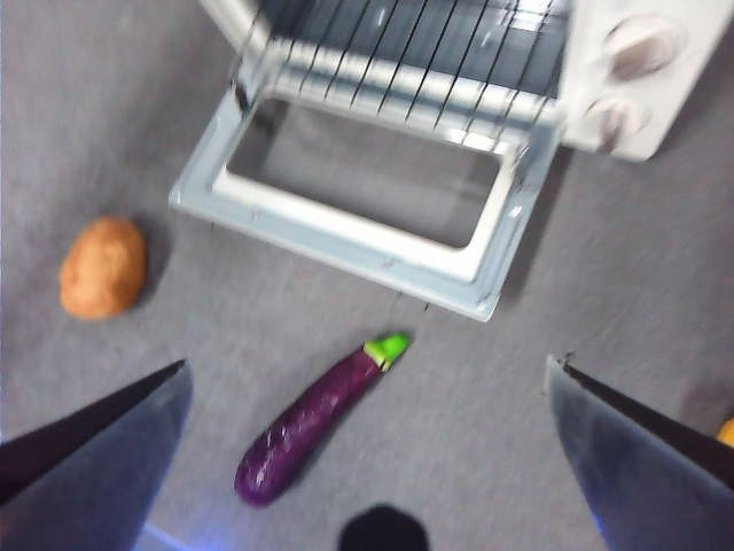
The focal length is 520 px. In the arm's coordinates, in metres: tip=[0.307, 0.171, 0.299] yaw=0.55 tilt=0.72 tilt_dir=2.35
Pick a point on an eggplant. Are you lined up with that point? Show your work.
Eggplant: pixel (281, 450)
Where the gripper would land if lowered vertically: (441, 425)
Error right in the image ~ -0.119 m
Error up in the image ~ -0.020 m
Image right, in the arm's axes = (cos(yaw), sin(yaw)) = (cos(0.55), sin(0.55)) = (0.853, 0.523)
Image up, in the arm's axes = (-sin(yaw), cos(yaw)) = (-0.523, 0.853)
Move = error right * image right + error up * image up = -0.119 * (0.853, 0.523) + (-0.020) * (-0.523, 0.853) = (-0.091, -0.079) m
New position = tip + move = (0.307, 0.171) + (-0.091, -0.079) = (0.216, 0.092) m
Length of the move = sqrt((-0.091)**2 + (-0.079)**2) = 0.121 m
Lined up (within 0.02 m)? 0.121 >= 0.02, so no
